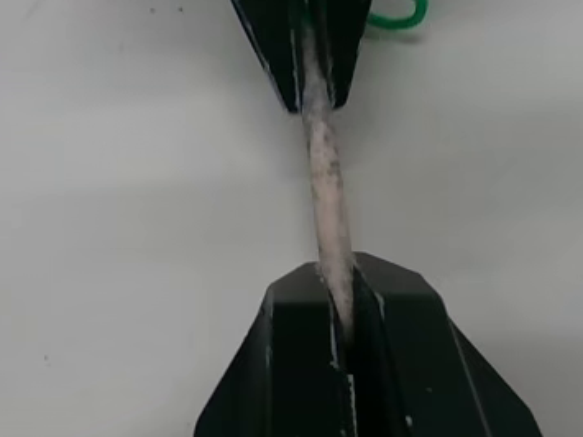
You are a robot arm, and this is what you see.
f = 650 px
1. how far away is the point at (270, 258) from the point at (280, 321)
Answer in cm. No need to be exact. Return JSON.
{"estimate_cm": 4}
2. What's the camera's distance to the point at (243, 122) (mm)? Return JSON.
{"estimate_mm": 124}
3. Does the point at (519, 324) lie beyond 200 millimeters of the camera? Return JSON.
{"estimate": false}
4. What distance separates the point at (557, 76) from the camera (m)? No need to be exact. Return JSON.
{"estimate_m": 0.13}
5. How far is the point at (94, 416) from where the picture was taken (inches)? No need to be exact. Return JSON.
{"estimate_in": 4}
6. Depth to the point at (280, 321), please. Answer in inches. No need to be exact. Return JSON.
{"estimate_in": 3}
